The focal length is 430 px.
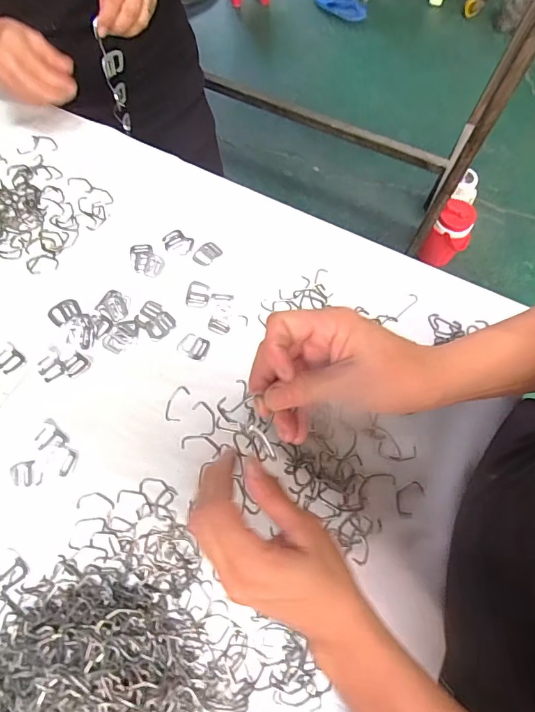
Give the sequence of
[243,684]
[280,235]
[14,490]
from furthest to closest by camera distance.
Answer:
[280,235] > [14,490] > [243,684]

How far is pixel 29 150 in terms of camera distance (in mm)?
569

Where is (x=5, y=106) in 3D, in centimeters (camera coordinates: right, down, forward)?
(-34.6, -32.8, 58.2)

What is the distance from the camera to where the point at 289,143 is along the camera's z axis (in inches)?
64.46

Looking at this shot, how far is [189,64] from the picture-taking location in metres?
0.858

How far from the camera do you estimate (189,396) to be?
44.7cm

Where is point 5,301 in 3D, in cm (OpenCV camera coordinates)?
(-29.1, -6.0, 48.0)

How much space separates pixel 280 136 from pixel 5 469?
1.558 metres

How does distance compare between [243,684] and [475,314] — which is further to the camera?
[475,314]

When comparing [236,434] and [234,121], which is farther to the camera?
[234,121]

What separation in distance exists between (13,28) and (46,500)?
1.689 feet

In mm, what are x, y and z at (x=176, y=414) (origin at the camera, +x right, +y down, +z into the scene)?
(-93, 60, 440)

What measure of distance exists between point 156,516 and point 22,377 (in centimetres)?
20.4

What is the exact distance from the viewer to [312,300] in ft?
1.632

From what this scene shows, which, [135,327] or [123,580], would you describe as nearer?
[123,580]

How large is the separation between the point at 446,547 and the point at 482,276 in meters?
1.243

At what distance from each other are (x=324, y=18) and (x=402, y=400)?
222.0cm

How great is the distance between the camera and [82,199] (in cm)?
54.1

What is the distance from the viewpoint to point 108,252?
51.3 centimetres

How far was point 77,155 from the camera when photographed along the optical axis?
0.569 m

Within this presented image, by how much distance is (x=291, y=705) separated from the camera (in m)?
0.343

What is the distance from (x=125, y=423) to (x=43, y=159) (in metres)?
0.371

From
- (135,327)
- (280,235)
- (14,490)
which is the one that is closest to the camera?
(14,490)
